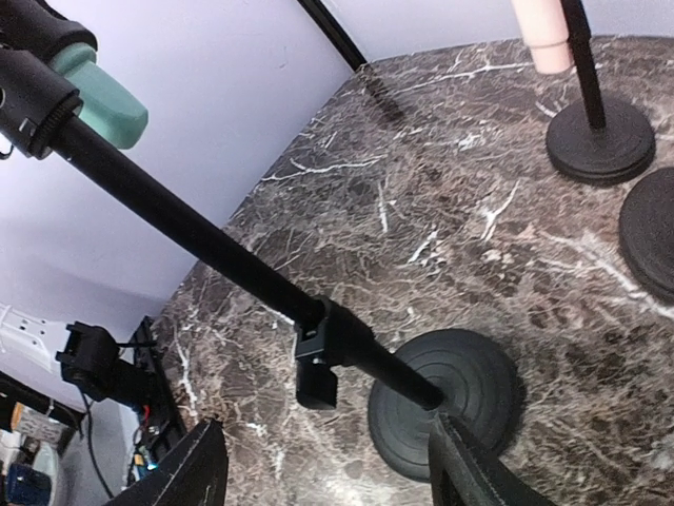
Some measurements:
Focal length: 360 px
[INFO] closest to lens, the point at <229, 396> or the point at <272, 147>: The point at <229, 396>.
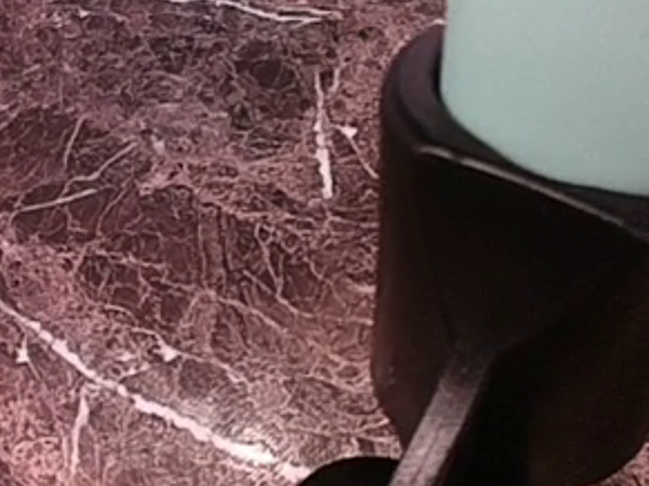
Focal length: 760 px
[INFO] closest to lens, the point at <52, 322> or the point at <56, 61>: The point at <52, 322>.
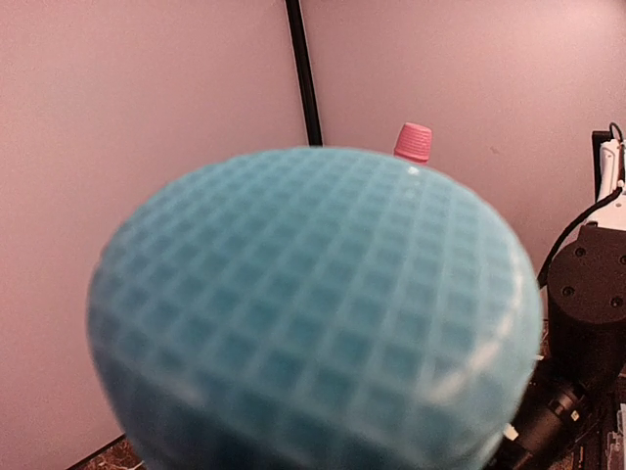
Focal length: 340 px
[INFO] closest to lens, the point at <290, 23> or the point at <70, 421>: The point at <70, 421>.
